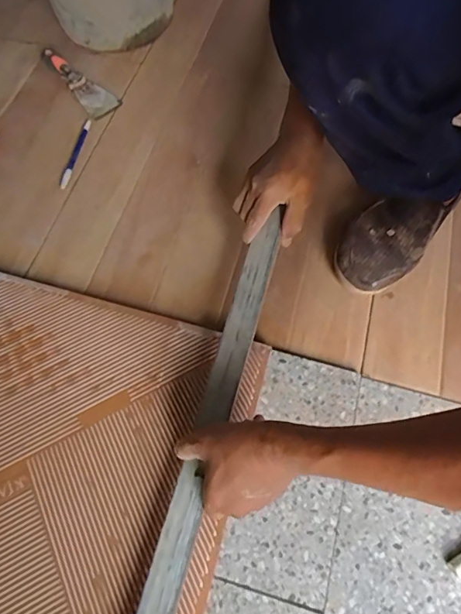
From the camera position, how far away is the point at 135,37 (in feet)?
2.673

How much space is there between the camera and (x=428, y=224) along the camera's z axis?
59.0cm

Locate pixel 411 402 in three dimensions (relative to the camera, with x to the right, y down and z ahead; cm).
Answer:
(23.0, 12.0, 56.6)

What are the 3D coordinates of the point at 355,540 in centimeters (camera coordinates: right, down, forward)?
(13.9, 25.9, 50.6)

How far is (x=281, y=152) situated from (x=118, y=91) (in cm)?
42.8

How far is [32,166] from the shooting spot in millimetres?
706

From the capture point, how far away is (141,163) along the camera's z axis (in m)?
0.710

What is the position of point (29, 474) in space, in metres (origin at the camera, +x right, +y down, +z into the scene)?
(-0.236, 0.195, 0.518)

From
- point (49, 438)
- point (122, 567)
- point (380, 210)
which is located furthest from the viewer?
point (380, 210)

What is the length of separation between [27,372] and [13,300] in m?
0.106

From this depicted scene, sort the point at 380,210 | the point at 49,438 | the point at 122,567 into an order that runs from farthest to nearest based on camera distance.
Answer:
the point at 380,210 → the point at 49,438 → the point at 122,567

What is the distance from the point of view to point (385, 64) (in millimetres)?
279

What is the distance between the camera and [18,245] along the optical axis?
2.144 ft

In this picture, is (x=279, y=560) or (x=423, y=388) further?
(x=423, y=388)

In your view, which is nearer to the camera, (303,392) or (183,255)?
(303,392)

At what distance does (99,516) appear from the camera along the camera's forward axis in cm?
50.2

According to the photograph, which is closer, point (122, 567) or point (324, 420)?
point (122, 567)

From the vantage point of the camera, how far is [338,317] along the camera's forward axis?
61.1 cm

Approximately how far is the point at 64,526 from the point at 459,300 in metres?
0.579

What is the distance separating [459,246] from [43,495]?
652 mm

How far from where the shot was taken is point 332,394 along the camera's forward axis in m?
0.561

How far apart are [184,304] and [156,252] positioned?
94 millimetres

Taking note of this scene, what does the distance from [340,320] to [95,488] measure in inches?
14.74
